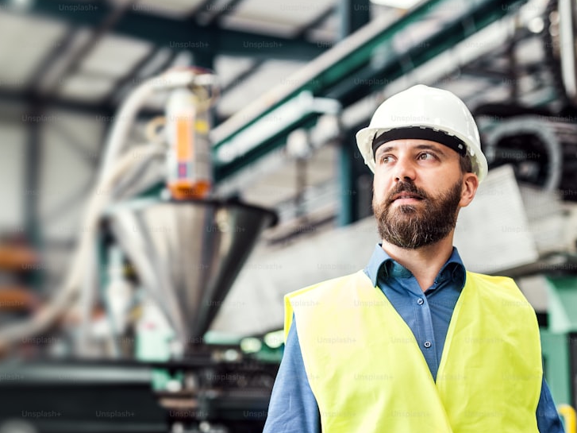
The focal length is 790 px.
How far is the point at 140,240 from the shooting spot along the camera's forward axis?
5305 mm

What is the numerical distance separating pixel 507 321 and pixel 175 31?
719cm

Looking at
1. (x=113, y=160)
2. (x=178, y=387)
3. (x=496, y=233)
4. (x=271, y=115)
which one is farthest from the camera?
(x=271, y=115)

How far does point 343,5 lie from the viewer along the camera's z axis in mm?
6341

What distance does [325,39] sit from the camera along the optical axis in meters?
9.01

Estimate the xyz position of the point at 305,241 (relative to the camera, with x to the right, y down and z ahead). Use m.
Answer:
(0.12, 0.18, 5.58)

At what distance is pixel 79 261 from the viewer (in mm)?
5977

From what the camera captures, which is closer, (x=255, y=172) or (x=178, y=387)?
(x=178, y=387)

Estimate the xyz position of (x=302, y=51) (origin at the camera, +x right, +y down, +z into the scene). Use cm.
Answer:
(16, -187, 891)

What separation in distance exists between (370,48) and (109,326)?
9.69 feet

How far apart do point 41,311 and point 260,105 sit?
257 centimetres

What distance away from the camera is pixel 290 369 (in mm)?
1643

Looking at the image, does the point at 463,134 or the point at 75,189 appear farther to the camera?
the point at 75,189

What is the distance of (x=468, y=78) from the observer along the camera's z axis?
10105 mm

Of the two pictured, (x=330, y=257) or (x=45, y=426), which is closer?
(x=45, y=426)

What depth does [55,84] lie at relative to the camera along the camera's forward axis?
32.3 ft

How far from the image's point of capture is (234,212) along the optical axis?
5.27 meters

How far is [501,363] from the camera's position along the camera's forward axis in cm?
165

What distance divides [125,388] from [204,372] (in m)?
0.60

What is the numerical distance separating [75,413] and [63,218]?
22.2 feet

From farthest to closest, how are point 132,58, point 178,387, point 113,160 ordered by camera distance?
point 132,58 > point 113,160 > point 178,387

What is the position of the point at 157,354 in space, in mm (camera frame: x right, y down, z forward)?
(-984, 1040, 6018)

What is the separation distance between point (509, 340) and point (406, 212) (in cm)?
36
